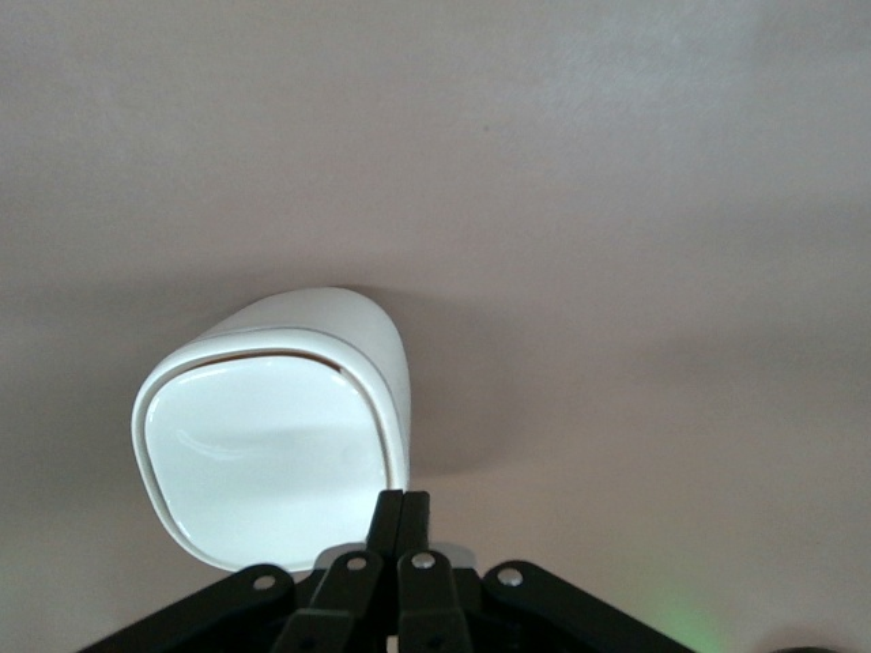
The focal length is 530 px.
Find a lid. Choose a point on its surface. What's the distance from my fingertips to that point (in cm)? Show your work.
Where the fingertips would meet: pixel (408, 507), depth ~ 15.5 cm
Lid: pixel (264, 448), depth ~ 24.6 cm
Forward = object depth - fingertip depth = 24.6 - 15.5 = 9.1 cm
Right of the fingertips ~ -7.3 cm
Down from the fingertips ~ 0.3 cm
Total distance = sqrt(forward**2 + right**2 + down**2) = sqrt(9.1**2 + (-7.3)**2 + 0.3**2) = 11.7 cm
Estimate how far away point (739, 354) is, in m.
0.38
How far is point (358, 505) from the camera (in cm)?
25.7
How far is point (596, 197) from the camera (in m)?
0.35
